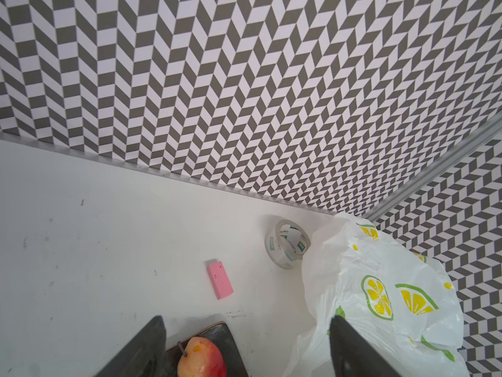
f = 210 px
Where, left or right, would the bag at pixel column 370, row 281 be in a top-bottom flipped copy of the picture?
Right
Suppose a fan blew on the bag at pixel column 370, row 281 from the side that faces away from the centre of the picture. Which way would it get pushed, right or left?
Left
